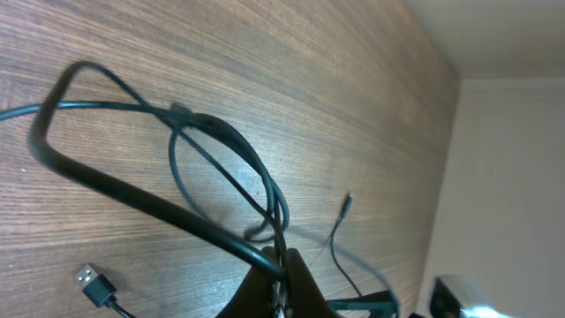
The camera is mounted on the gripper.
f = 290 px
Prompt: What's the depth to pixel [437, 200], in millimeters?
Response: 799 mm

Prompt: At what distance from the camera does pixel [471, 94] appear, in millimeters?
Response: 770 mm

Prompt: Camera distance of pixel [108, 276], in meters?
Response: 0.217 m

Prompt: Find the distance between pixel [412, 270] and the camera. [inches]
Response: 29.2 in

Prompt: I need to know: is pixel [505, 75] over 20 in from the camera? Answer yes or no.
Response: Yes

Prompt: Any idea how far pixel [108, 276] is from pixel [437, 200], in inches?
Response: 32.0 in

